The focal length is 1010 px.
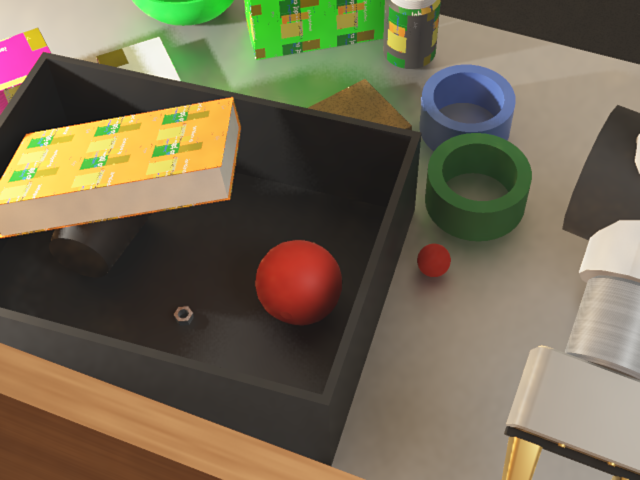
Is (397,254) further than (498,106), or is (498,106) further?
(498,106)

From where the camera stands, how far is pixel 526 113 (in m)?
1.137

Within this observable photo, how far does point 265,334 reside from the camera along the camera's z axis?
97.2 centimetres

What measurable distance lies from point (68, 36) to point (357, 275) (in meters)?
0.495

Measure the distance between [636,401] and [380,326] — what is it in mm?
352

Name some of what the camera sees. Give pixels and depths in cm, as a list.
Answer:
- nut [181, 312]: 98.5 cm

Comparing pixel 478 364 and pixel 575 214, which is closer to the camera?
pixel 575 214

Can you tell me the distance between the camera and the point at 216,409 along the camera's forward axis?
869 millimetres

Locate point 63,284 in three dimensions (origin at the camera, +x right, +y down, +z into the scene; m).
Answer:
(-0.256, 0.044, 1.011)

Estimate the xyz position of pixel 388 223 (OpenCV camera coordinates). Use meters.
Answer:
(0.061, -0.015, 0.901)

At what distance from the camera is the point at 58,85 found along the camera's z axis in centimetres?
106.5

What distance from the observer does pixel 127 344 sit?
83.4 centimetres

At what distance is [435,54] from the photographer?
1186 millimetres

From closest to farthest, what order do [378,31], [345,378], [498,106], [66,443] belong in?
[66,443], [345,378], [498,106], [378,31]

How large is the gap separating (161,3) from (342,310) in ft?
1.418

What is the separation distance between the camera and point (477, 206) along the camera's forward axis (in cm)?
100.0

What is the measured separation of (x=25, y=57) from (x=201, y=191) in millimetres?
353

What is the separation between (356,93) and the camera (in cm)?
113.1
